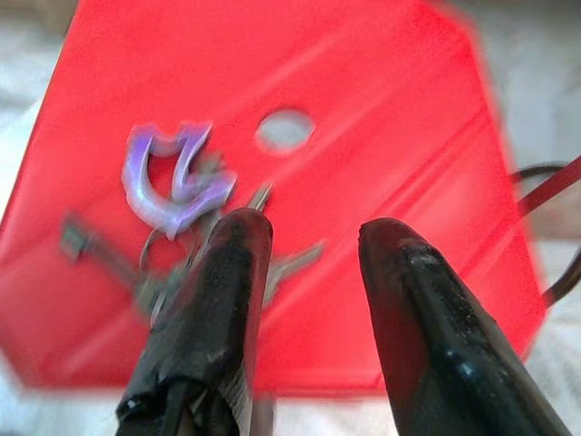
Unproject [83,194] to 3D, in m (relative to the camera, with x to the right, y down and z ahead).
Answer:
(-0.097, -0.008, 0.178)

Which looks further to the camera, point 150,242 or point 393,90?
point 393,90

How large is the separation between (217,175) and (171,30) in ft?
0.360

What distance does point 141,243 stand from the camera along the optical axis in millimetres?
169

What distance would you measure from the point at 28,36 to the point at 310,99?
35.85 inches

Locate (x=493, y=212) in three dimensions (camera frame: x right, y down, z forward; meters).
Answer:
(0.114, 0.001, 0.197)

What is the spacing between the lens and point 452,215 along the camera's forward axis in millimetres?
194

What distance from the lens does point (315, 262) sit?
174mm

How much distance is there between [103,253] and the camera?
0.166m

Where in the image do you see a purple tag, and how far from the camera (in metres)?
[173, 177], 0.181 metres

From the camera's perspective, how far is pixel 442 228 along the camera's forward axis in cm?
19.0

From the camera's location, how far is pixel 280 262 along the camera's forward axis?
0.172 meters

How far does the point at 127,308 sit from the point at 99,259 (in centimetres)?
2.7

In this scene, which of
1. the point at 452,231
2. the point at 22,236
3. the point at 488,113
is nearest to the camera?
the point at 22,236

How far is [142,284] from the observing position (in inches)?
6.31

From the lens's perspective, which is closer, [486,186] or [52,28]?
[486,186]

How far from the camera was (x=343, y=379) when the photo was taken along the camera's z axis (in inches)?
6.18

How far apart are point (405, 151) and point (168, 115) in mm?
134
